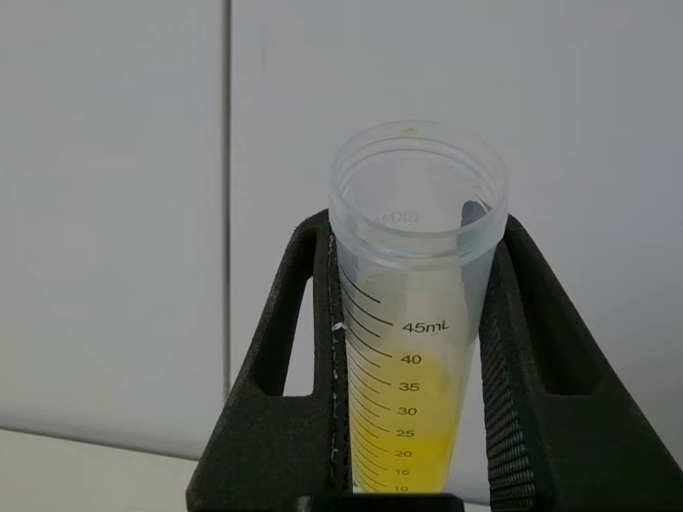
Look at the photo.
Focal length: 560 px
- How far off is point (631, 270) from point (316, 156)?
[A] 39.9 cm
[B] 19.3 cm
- B
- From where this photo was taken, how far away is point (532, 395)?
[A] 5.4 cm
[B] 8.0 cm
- B
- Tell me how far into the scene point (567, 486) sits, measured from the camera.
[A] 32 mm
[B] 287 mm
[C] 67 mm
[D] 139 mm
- C
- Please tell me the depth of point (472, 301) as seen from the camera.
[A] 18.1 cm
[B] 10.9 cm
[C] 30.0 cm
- B
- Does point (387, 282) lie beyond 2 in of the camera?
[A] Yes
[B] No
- A
